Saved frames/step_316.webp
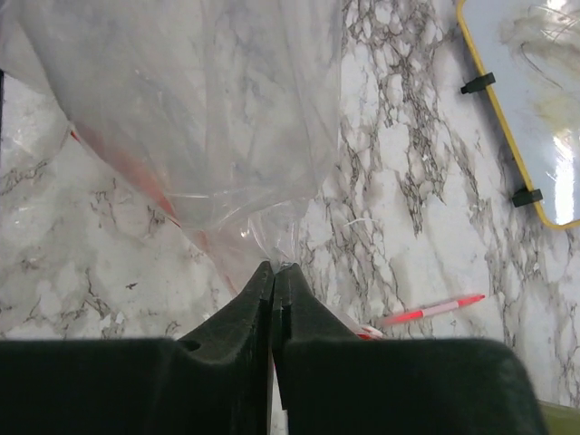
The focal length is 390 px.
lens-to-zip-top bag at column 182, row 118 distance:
34 centimeters
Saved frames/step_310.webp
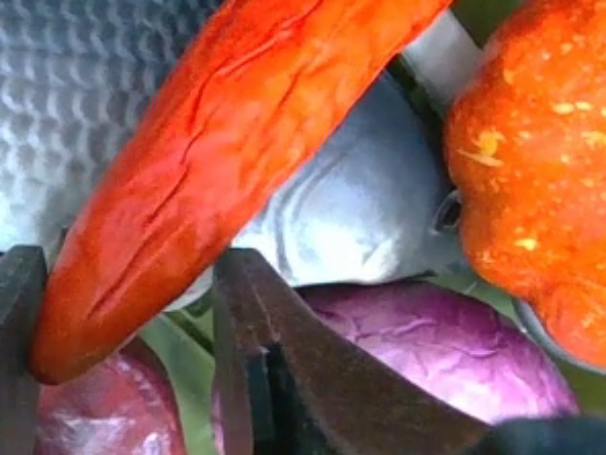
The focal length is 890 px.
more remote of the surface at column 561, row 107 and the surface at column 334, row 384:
The surface at column 561, row 107
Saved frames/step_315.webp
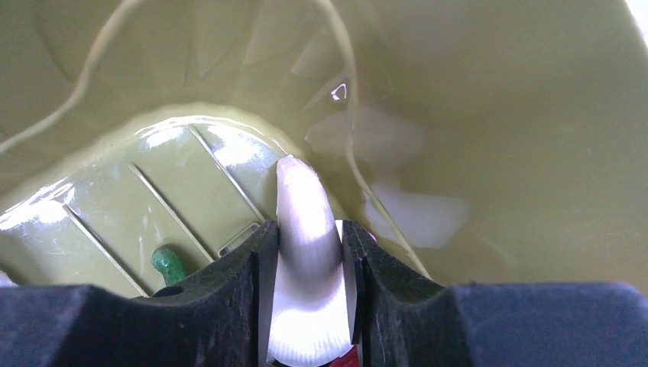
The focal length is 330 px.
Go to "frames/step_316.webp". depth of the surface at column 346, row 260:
39 centimeters
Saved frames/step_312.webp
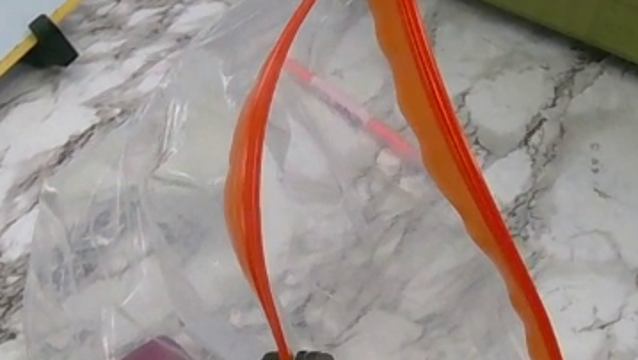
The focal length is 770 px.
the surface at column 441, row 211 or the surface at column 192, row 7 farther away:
The surface at column 192, row 7
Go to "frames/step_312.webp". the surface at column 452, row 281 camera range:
41 centimeters
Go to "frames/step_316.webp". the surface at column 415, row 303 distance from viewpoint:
41 centimeters
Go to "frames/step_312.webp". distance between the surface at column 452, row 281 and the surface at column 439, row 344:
4 centimeters
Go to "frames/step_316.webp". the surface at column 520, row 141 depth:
45 centimeters
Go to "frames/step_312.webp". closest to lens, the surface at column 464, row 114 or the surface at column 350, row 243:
The surface at column 350, row 243
